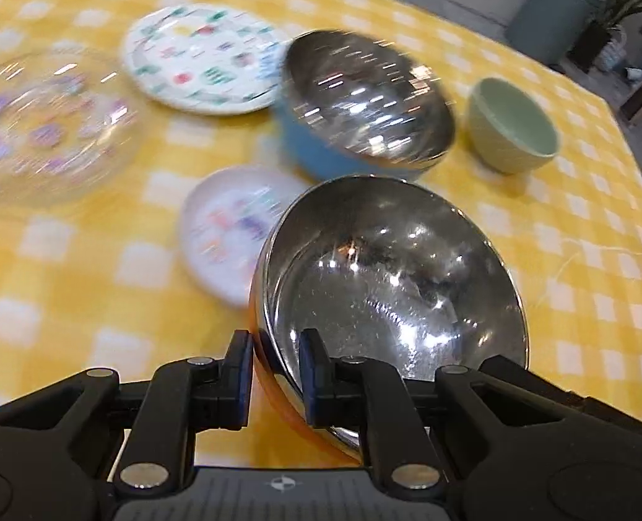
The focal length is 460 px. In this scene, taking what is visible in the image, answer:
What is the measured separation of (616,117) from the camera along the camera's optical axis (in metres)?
1.508

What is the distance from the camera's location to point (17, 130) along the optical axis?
0.245 meters

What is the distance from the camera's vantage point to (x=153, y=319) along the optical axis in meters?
0.227

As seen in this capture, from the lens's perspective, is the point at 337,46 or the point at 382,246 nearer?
the point at 382,246

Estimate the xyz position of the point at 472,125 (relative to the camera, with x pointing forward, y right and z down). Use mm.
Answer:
(357, 127, -109)

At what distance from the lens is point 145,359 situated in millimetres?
215

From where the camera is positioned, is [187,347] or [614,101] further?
[614,101]

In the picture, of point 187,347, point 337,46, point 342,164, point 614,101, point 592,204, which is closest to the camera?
point 187,347

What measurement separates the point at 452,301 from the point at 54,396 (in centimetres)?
16.9

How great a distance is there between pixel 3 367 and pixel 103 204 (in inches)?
4.35

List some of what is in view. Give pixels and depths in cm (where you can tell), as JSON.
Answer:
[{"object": "patterned plate", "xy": [205, 57], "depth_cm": 32.8}, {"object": "small pink plate", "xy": [230, 227], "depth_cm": 26.5}, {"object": "blue steel-lined bowl", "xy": [365, 103], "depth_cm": 30.2}, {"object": "clear glass plate", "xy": [44, 122]}, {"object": "pale green bowl", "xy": [514, 125]}]

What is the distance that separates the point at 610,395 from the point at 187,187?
0.357m

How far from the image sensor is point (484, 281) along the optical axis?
0.200 m

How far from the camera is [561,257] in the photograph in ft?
1.193

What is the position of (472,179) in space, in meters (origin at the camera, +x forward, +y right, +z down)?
(0.367, 0.127, -0.066)

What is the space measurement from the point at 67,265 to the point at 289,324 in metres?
0.133

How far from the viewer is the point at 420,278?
20.8 centimetres

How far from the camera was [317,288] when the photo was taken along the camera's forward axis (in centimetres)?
19.1
